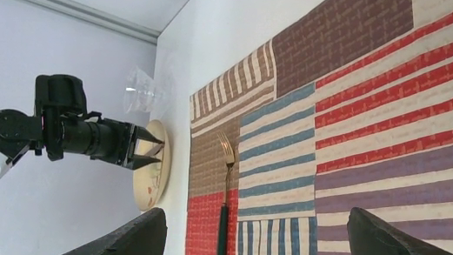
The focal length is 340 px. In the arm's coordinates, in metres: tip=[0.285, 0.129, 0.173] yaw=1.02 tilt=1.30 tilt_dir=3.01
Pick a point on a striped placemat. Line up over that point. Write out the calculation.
Striped placemat: pixel (369, 141)
Spot straight below the gripper: (445, 221)
Error right in the picture ≈ -0.061 m
Error up in the picture ≈ 0.074 m
Picture right, in the arm's axes = (cos(yaw), sin(yaw)) = (cos(1.02), sin(1.02)) = (0.523, 0.852)
Picture up, in the arm's axes = (-sin(yaw), cos(yaw)) = (-0.852, 0.523)
Move = error right × picture right + error up × picture up = -0.061 × (0.523, 0.852) + 0.074 × (-0.852, 0.523) = (-0.095, -0.013) m
New position = tip + move = (0.285, 0.129) + (-0.095, -0.013) = (0.190, 0.116) m
Distance to move = √((-0.095)² + (-0.013)²) = 0.096 m
Lined up to begin with (within 0.02 m)? 0.096 ≥ 0.02, so no
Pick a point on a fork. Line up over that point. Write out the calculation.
Fork: pixel (226, 183)
Spot straight below the gripper: (445, 221)
Error right in the picture ≈ -0.313 m
Error up in the picture ≈ 0.067 m
Picture right, in the arm's axes = (cos(yaw), sin(yaw)) = (cos(1.02), sin(1.02)) = (0.523, 0.852)
Picture up, in the arm's axes = (-sin(yaw), cos(yaw)) = (-0.852, 0.523)
Move = error right × picture right + error up × picture up = -0.313 × (0.523, 0.852) + 0.067 × (-0.852, 0.523) = (-0.221, -0.232) m
New position = tip + move = (0.285, 0.129) + (-0.221, -0.232) = (0.064, -0.103) m
Distance to move = √((-0.221)² + (-0.232)²) = 0.320 m
Lined up to begin with (within 0.02 m)? 0.320 ≥ 0.02, so no
